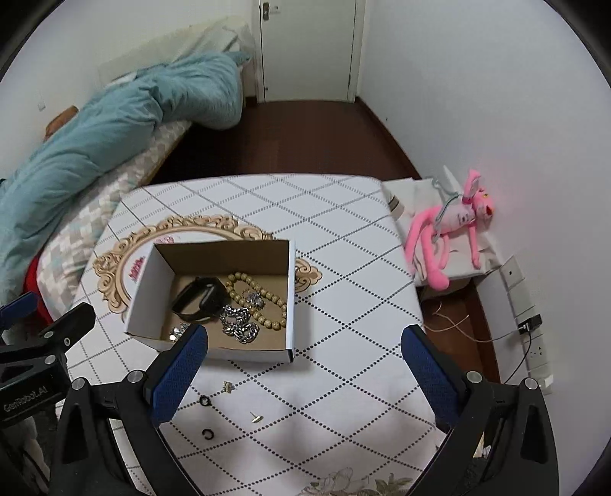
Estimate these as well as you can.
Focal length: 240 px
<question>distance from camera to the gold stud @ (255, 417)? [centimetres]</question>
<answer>21.0 centimetres</answer>
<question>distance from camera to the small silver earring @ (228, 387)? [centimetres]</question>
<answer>22.6 centimetres</answer>
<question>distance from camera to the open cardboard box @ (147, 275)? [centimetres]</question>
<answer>23.7 centimetres</answer>
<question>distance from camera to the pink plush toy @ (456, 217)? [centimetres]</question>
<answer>63.9 centimetres</answer>
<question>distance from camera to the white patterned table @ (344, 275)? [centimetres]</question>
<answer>31.4 centimetres</answer>
